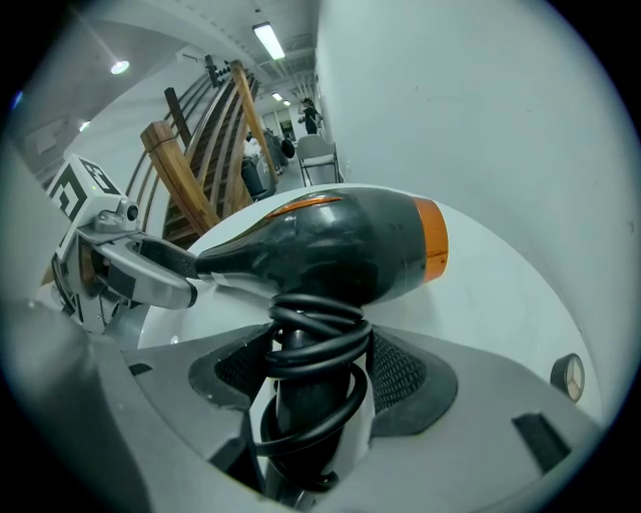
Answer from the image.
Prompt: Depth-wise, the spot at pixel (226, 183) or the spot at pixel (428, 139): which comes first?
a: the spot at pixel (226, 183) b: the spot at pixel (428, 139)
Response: b

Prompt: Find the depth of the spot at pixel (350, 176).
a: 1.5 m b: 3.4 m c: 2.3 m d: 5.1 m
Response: a

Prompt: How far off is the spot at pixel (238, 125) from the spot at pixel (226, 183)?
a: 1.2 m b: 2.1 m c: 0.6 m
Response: a

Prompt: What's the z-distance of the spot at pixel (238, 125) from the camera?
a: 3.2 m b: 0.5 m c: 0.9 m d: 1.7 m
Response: d

